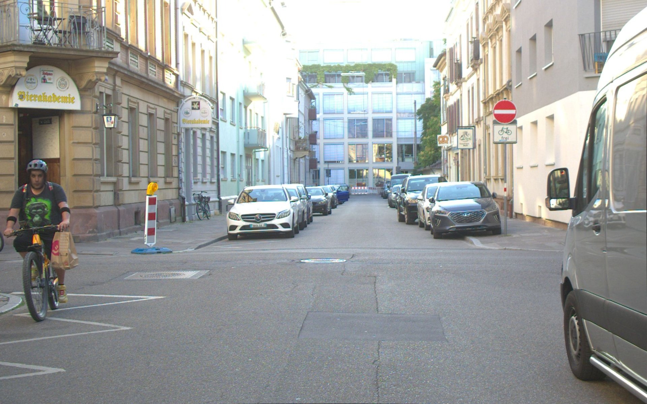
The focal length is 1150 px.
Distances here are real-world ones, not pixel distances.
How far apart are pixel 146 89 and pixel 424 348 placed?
2462 centimetres

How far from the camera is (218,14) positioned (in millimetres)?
48942

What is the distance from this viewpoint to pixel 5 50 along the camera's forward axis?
25967 millimetres

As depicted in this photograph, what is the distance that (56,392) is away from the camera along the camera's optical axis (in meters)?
8.25

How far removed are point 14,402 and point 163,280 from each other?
29.4 feet

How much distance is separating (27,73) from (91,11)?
106 inches

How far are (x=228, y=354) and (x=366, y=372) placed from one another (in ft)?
4.55

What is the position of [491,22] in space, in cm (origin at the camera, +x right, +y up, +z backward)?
(756, 777, -5143)

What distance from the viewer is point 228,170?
51580 mm

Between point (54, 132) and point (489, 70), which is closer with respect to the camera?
point (54, 132)

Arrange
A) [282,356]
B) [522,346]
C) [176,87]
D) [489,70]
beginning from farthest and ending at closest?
1. [489,70]
2. [176,87]
3. [522,346]
4. [282,356]

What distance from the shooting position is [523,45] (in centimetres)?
3995

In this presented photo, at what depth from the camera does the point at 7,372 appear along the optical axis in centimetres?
905

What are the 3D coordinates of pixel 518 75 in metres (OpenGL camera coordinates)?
(7.24, 4.46, -42.42)

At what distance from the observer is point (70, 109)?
2726cm

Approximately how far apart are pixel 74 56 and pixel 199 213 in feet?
56.1

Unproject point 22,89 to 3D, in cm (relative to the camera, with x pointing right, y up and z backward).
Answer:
(-683, 247, -2640)

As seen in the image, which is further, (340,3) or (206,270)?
(340,3)

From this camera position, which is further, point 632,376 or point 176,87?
point 176,87

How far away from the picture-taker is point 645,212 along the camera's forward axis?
259 inches

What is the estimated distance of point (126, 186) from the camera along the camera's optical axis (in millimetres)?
30589

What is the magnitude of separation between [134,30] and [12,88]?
6.74 meters

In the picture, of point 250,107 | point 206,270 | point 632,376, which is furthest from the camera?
point 250,107
